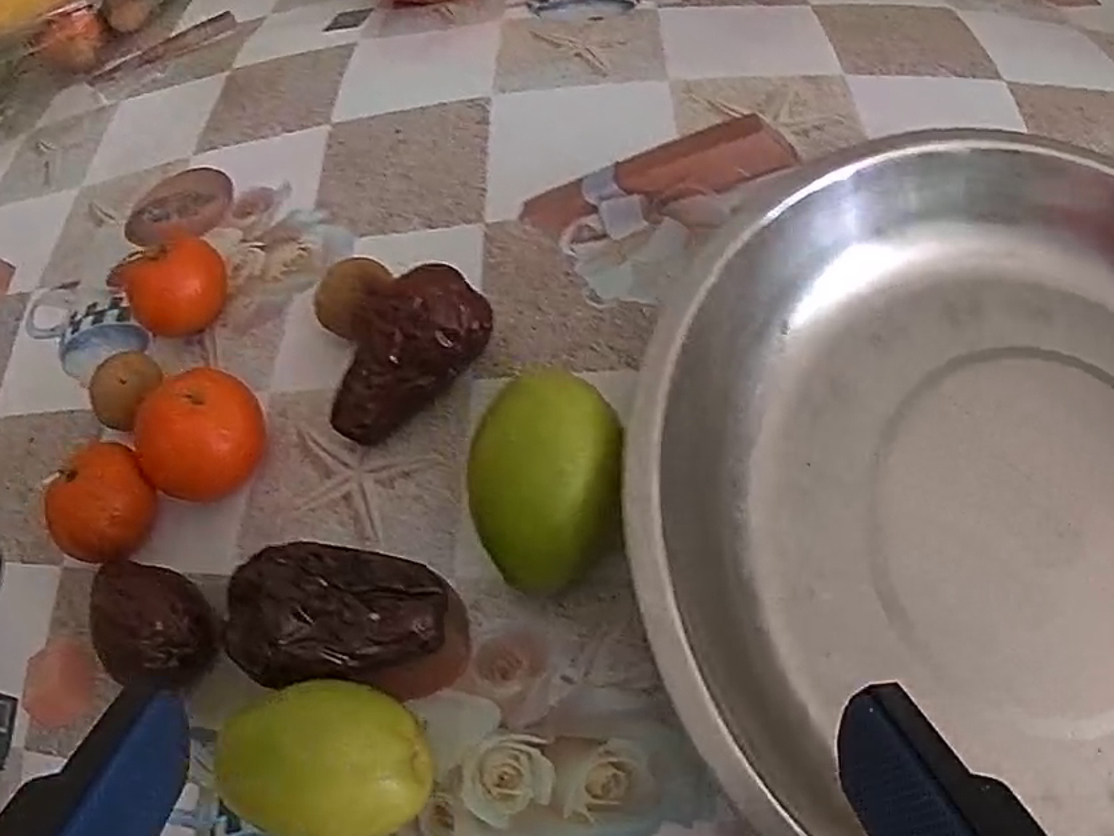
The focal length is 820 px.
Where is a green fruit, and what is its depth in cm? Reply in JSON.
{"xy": [545, 463], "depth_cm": 18.5}
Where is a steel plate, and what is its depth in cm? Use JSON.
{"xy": [981, 427], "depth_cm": 20.0}
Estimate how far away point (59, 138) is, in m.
0.355
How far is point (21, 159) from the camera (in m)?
0.356
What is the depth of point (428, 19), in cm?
33.4
